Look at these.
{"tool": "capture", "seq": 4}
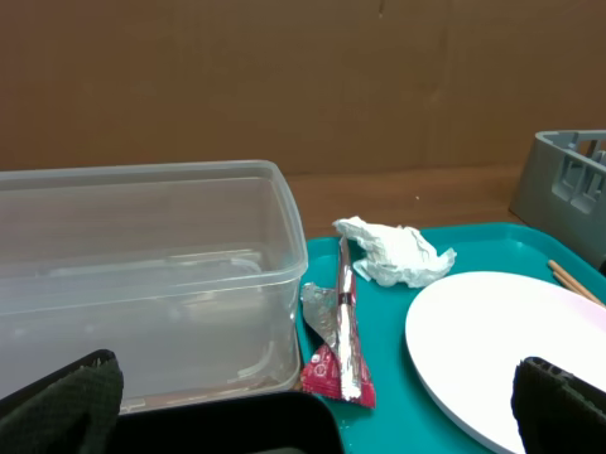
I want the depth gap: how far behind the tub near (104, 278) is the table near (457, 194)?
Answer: About 19.2cm
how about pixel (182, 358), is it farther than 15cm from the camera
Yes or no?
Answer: Yes
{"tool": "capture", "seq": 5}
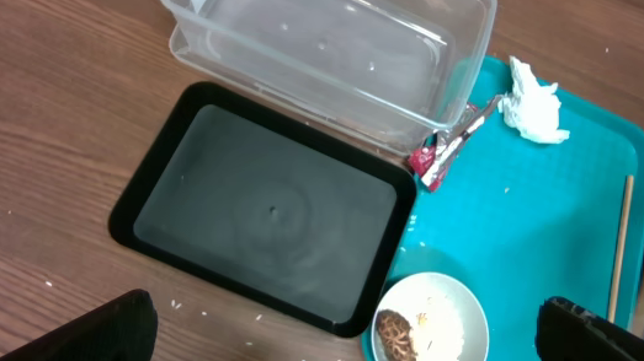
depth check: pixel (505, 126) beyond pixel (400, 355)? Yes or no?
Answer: Yes
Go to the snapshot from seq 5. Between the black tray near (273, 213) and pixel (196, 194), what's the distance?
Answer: About 8.4cm
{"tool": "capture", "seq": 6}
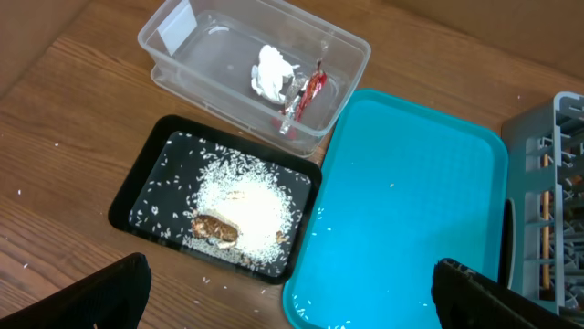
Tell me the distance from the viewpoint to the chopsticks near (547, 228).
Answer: About 41.1cm
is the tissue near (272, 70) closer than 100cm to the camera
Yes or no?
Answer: Yes
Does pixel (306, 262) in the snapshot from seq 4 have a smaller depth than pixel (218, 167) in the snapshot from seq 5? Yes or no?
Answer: Yes
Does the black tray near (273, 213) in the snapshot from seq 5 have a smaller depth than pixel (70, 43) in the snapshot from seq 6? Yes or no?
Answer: Yes
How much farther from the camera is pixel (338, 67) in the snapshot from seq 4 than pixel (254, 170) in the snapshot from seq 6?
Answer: 8.7cm
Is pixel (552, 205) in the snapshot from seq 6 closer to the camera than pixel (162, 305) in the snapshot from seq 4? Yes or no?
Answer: No
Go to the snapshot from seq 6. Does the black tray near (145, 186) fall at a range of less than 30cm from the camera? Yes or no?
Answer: No
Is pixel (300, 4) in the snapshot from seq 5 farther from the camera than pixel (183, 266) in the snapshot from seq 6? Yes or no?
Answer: Yes
